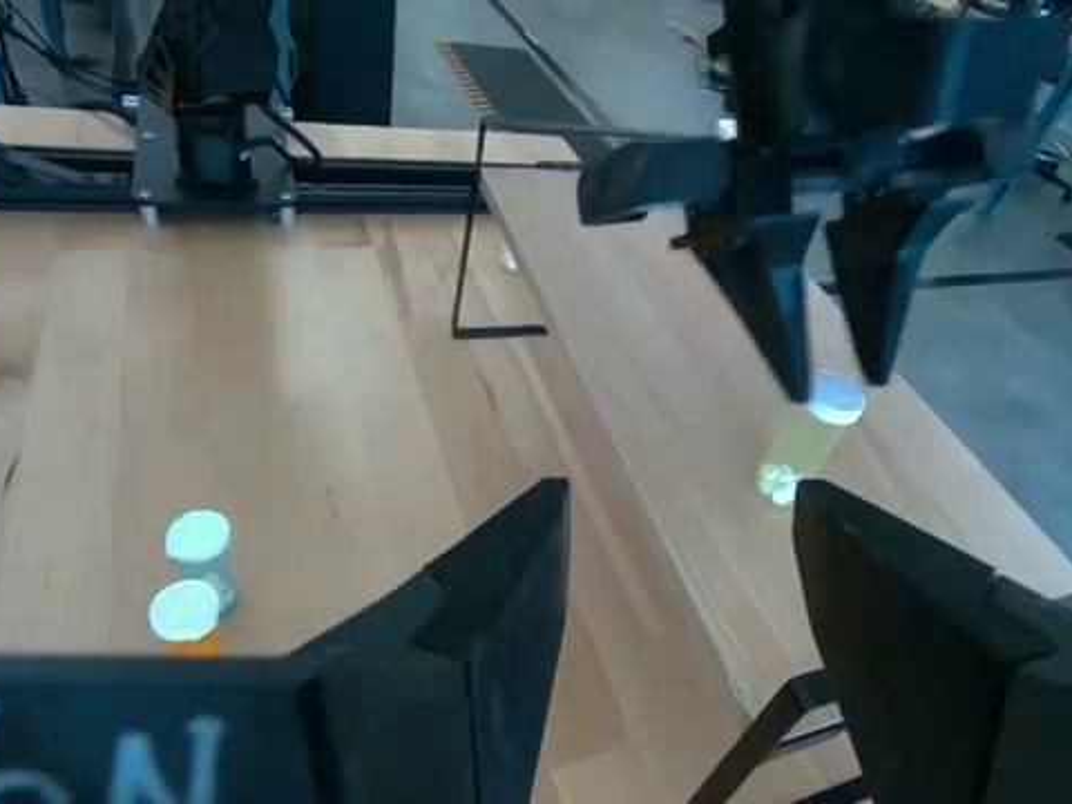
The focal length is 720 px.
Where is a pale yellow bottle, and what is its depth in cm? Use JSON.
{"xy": [814, 425], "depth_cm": 29.5}
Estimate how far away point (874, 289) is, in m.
0.292
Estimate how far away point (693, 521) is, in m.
0.301
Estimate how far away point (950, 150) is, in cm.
27.6
